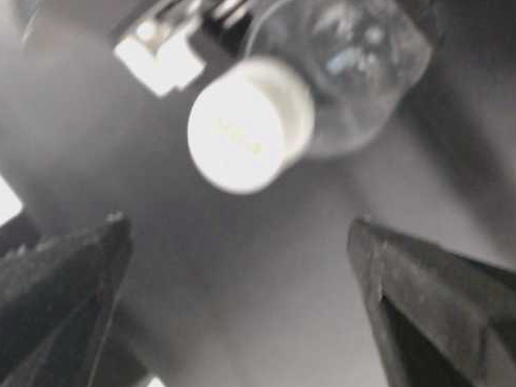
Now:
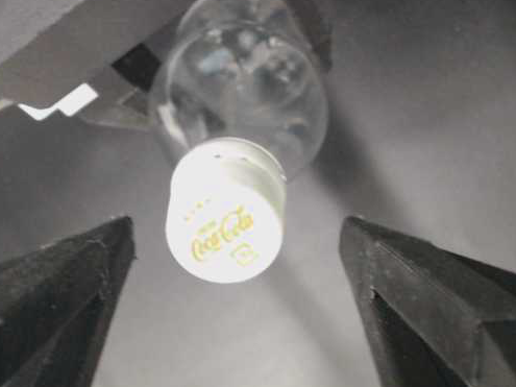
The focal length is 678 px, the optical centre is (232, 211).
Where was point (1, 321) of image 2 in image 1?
on the gripper
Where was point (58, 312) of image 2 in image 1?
on the gripper
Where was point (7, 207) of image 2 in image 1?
[163, 199]
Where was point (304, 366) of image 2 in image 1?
out of view
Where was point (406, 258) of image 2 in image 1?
on the gripper
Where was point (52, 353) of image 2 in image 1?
on the gripper
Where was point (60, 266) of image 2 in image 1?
on the gripper
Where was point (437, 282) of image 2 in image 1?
on the gripper
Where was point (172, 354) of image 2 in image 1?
[305, 356]
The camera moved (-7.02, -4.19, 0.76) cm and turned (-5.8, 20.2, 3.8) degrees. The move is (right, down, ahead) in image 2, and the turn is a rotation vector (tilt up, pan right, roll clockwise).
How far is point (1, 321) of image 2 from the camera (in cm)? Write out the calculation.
In image 1: it moves with the camera, so can't triangulate
Estimated depth ≈ 9.1 cm
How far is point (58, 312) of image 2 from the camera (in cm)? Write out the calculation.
In image 1: it moves with the camera, so can't triangulate
Estimated depth ≈ 11.5 cm
